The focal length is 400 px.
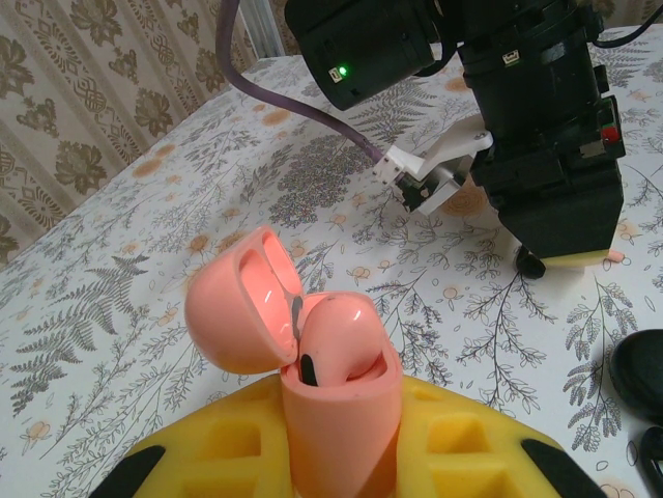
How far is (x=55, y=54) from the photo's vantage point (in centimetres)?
48.4

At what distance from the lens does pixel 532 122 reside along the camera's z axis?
204 mm

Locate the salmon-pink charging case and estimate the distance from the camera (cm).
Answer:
(337, 415), 6.1 cm

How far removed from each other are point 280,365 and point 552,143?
7.16 inches

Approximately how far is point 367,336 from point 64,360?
1.099ft

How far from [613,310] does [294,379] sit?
238mm

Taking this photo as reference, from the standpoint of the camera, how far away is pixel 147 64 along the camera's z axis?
0.59 metres

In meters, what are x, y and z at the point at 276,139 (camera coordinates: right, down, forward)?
(-0.072, -0.134, 0.492)

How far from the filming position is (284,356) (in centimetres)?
6.5

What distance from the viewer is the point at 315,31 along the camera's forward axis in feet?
0.67

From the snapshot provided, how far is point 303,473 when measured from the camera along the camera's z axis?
0.219ft

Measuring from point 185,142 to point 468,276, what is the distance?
17.19 inches

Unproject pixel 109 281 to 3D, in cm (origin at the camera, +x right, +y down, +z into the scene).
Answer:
(-21.0, 3.0, 37.2)

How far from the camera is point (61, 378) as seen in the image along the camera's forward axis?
0.987ft

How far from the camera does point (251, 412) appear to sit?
72 millimetres

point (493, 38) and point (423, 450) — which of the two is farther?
point (493, 38)

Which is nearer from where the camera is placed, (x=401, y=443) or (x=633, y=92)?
(x=401, y=443)

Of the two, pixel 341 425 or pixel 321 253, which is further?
pixel 321 253
